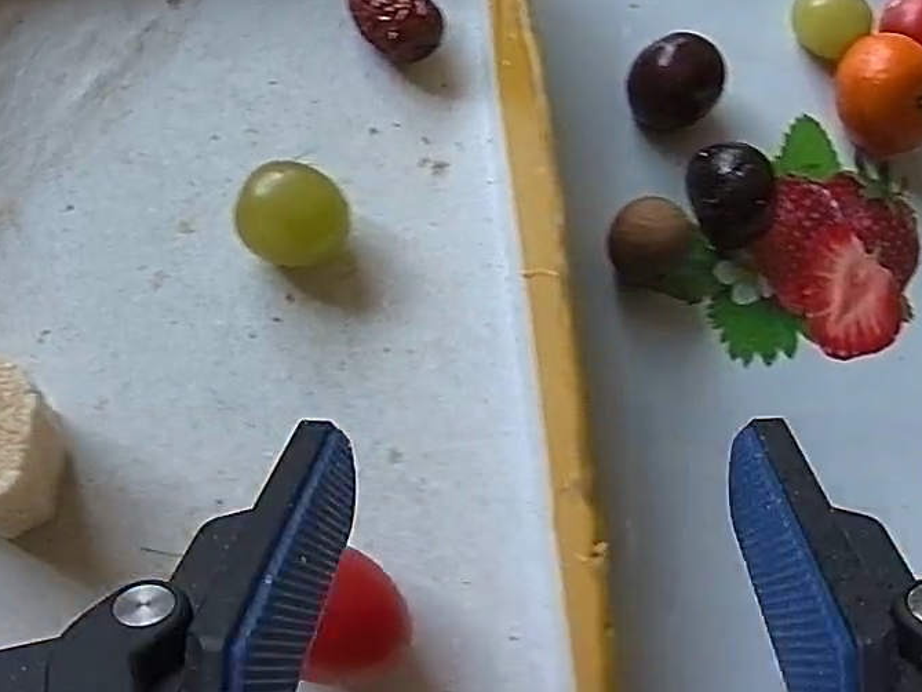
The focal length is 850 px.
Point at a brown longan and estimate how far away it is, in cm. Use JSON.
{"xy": [652, 240], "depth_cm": 20.2}
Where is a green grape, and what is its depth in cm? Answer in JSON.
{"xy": [831, 19], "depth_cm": 24.6}
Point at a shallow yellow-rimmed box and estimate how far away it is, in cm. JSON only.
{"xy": [534, 148], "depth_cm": 18.5}
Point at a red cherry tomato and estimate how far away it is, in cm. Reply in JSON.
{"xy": [363, 619], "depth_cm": 15.1}
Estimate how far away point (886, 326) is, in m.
0.227
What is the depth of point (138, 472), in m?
0.171
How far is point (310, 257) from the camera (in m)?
0.189
